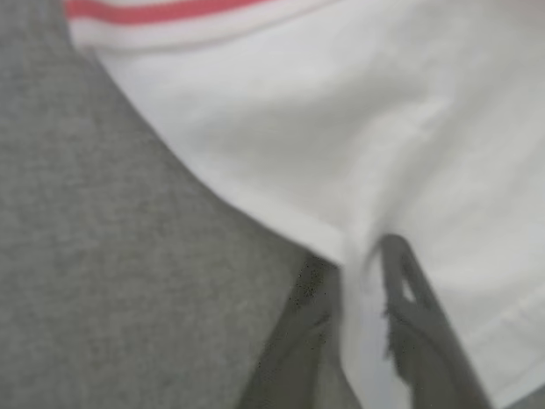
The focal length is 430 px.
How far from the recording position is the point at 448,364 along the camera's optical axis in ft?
0.207

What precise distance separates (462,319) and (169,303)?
0.066 meters

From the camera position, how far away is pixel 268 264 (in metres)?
0.090

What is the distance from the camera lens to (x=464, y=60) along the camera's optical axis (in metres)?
0.086

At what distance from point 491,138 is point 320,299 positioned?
54mm

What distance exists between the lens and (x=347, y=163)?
0.088 metres

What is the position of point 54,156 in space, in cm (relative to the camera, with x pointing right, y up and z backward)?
(-3.8, 0.8, -8.5)

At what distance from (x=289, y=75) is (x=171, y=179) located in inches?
1.18

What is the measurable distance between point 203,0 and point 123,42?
0.053 feet

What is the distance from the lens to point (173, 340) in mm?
88

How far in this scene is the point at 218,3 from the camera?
8.4cm

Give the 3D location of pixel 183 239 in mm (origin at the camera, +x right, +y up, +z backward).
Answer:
(-17, -7, -88)

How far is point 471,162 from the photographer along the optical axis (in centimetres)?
9.3

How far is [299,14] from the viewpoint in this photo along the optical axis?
0.277ft

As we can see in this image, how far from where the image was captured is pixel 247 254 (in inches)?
3.53

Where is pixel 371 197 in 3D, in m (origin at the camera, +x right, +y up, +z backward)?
(0.021, 0.002, -0.088)

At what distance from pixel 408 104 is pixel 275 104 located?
0.028 m

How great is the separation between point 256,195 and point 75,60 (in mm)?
40
